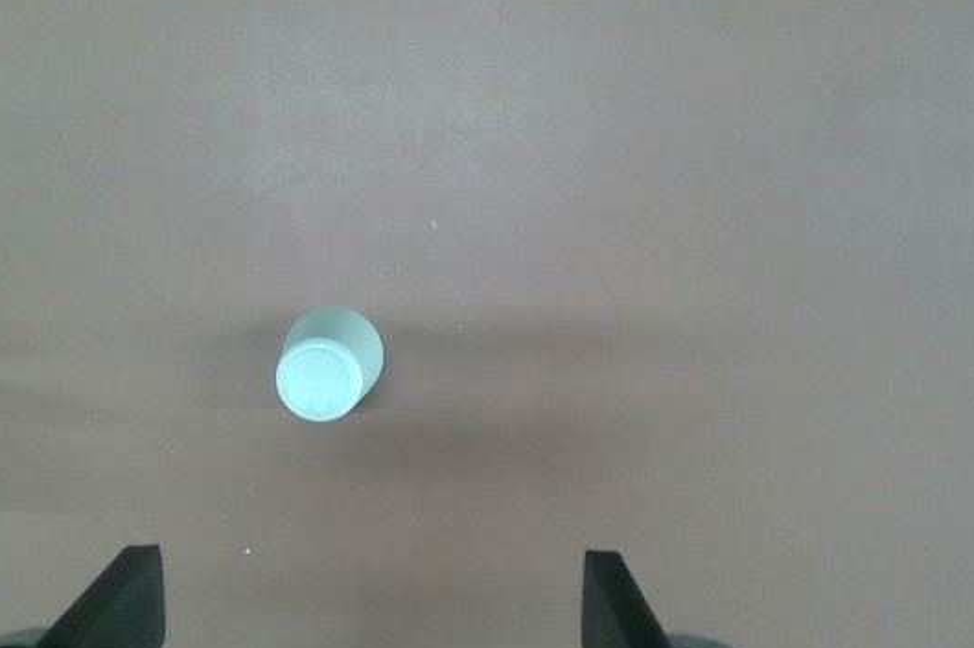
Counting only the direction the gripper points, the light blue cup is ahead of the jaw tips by 30 cm.
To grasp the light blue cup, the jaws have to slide left.
